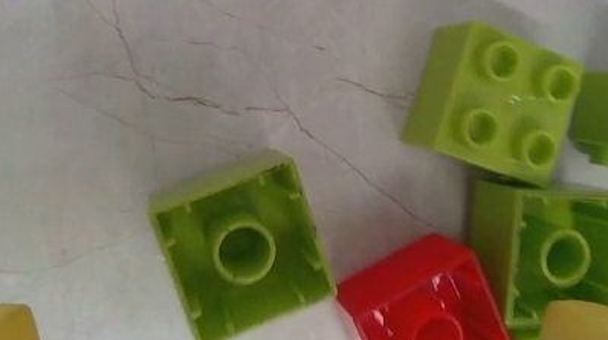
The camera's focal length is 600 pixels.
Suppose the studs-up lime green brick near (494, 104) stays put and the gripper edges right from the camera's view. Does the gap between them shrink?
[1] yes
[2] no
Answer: 1
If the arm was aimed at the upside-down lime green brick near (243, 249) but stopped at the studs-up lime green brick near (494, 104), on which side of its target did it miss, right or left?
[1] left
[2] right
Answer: 2
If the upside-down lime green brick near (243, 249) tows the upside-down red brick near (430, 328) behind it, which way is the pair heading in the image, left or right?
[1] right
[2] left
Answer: 2
